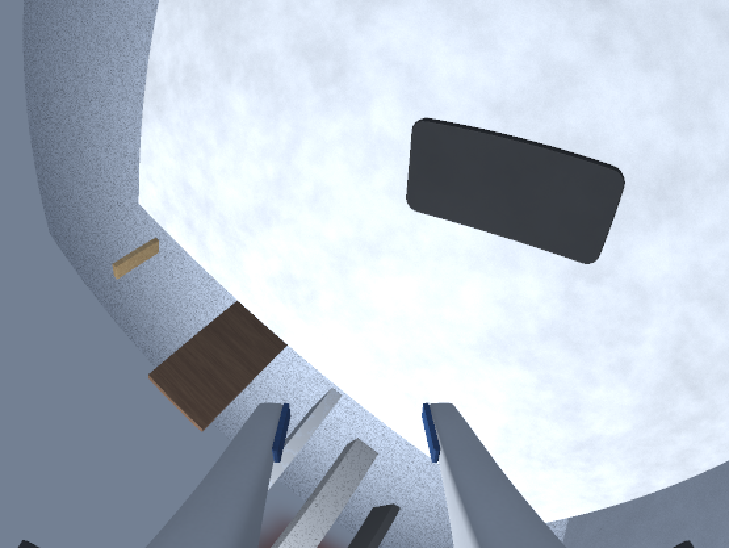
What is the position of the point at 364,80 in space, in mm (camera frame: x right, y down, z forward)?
(1, -148, 261)

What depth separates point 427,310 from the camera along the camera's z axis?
1.144 feet

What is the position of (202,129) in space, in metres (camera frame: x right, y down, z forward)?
(-0.180, -0.163, 0.371)

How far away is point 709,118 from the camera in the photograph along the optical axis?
0.492ft

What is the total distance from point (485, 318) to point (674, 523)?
45.1 cm

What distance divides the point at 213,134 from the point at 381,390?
1.189 ft

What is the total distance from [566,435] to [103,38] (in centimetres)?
273.3

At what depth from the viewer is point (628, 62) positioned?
165 millimetres

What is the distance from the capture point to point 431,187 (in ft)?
0.898

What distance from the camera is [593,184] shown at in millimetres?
211

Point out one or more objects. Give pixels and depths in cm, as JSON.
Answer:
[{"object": "phone", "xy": [512, 188], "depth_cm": 24.3}]

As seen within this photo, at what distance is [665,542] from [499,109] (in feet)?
1.920

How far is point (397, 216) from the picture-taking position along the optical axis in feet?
1.023

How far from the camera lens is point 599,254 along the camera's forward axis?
232mm

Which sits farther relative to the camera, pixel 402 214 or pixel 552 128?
pixel 402 214

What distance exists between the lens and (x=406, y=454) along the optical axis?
2123 millimetres

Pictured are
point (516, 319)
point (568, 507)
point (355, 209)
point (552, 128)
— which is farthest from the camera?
point (568, 507)

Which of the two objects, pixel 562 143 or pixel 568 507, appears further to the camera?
pixel 568 507
